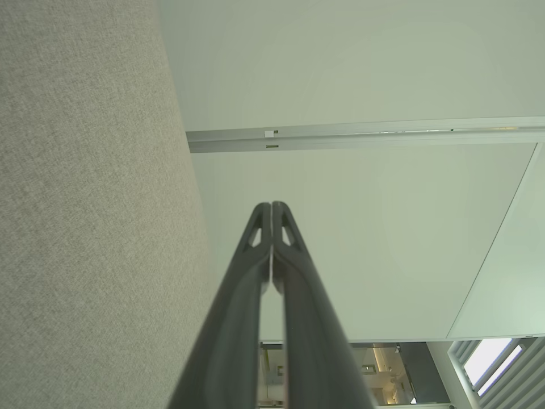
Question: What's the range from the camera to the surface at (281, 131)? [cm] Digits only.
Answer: 76.7

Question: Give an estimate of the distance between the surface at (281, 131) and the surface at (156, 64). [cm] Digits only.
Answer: 48.2

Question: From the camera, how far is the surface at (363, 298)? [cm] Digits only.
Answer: 113.7

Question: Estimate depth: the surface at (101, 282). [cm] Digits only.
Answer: 21.4

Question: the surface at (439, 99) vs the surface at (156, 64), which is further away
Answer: surface at (439, 99)

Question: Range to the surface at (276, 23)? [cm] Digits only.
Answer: 61.3

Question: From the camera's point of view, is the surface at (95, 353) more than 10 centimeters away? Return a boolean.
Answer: true

